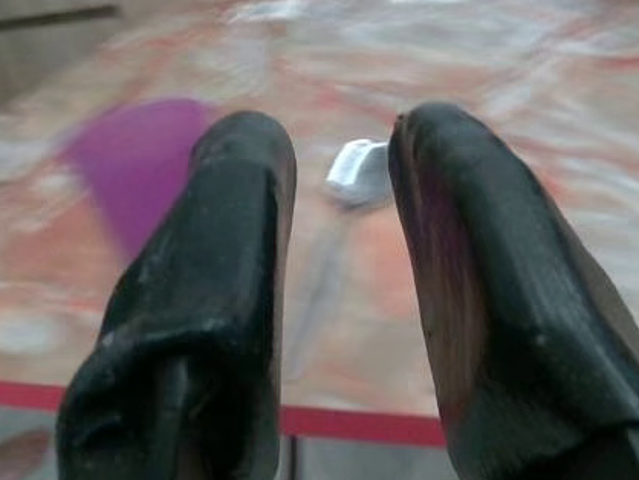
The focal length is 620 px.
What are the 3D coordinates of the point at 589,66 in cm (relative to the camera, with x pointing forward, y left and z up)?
(48.9, -21.7, 14.0)

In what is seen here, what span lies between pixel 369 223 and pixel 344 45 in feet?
1.174

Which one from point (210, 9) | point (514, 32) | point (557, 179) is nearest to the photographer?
point (557, 179)

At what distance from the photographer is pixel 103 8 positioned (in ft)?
3.503

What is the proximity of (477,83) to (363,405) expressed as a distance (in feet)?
1.109

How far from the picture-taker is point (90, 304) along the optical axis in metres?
0.323

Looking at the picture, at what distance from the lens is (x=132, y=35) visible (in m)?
0.819

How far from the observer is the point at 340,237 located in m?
0.336

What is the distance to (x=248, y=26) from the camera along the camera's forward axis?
776mm

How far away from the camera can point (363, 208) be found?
354 millimetres

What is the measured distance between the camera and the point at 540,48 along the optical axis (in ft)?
1.773

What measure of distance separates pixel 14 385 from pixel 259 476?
241 mm

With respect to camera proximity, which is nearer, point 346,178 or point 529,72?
point 346,178

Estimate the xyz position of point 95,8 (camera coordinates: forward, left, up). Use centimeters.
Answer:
(107.2, 38.9, 40.3)

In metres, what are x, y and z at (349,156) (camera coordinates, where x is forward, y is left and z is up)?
(0.373, -0.018, 0.050)

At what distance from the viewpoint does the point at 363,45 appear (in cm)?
63.2

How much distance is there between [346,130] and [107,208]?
21.8 centimetres

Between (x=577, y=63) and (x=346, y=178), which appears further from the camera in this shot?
(x=577, y=63)

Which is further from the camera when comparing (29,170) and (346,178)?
(29,170)

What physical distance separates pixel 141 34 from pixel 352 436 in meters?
0.720

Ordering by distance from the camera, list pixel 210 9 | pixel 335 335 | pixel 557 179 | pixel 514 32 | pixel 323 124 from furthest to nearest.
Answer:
pixel 210 9, pixel 514 32, pixel 323 124, pixel 557 179, pixel 335 335

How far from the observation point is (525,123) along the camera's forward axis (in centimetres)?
41.9
